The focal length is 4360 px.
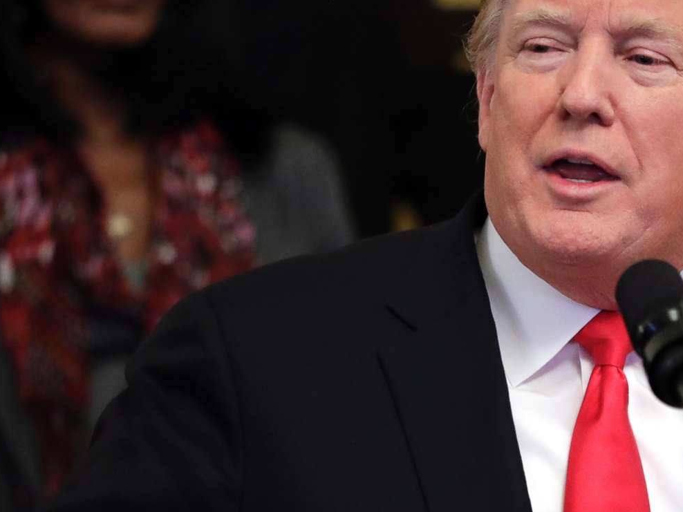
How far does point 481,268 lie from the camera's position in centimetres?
418

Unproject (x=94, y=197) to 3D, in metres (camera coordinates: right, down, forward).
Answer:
(-0.35, -0.08, 6.19)

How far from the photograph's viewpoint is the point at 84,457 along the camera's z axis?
380cm

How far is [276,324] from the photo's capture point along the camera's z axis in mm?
3953

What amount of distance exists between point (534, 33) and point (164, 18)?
7.98 feet

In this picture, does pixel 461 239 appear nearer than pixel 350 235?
Yes

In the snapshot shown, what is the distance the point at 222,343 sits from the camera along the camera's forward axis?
3897mm

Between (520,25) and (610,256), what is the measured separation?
26cm

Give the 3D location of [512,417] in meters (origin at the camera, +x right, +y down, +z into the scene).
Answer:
(0.15, 0.15, 3.91)

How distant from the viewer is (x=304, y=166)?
257 inches

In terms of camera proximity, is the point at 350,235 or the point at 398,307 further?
the point at 350,235

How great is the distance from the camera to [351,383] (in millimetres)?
3914

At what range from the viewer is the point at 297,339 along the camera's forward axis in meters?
3.94

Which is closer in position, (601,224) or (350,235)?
(601,224)

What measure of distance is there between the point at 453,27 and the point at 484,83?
9.46 ft

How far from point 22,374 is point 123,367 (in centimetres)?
14

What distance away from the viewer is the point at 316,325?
398cm

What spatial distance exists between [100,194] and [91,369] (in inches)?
12.1

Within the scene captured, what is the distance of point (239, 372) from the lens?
387cm

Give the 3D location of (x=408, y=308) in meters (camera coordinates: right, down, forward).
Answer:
(0.06, 0.05, 4.02)

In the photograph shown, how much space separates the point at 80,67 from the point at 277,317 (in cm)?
251
